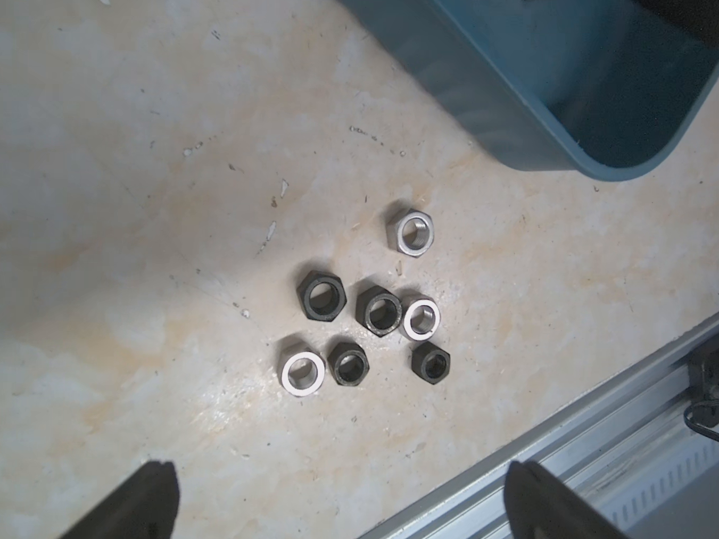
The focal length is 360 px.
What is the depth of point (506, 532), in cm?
26.8
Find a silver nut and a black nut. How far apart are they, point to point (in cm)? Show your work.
Silver nut: pixel (412, 233), depth ≈ 20.7 cm
Black nut: pixel (430, 359), depth ≈ 22.0 cm
Difference in the image plane ≈ 7.3 cm
Depth difference = 22.0 − 20.7 = 1.3 cm
Total distance = √(difference in the image plane² + depth difference²) = √(7.3² + 1.3²) = 7.4 cm
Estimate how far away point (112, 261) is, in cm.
16.6
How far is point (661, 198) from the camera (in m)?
0.263
